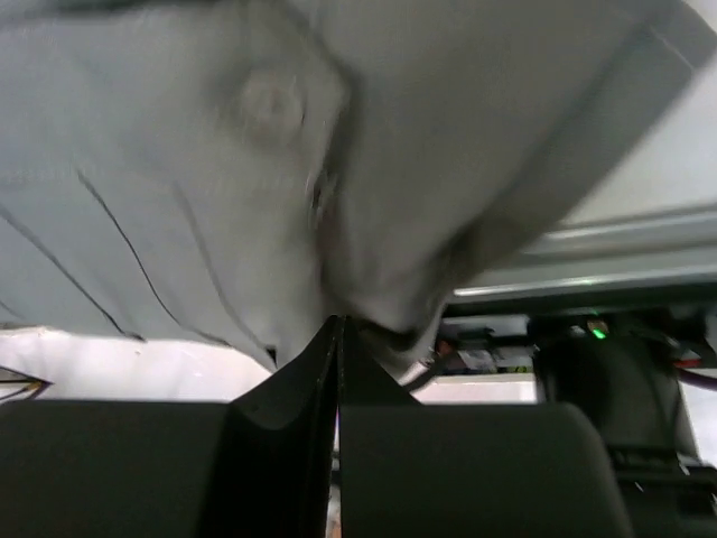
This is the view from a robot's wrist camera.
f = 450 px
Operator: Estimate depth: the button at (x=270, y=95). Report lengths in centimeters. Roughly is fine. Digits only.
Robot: 12
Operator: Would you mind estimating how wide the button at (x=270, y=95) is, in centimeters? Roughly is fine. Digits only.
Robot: 2
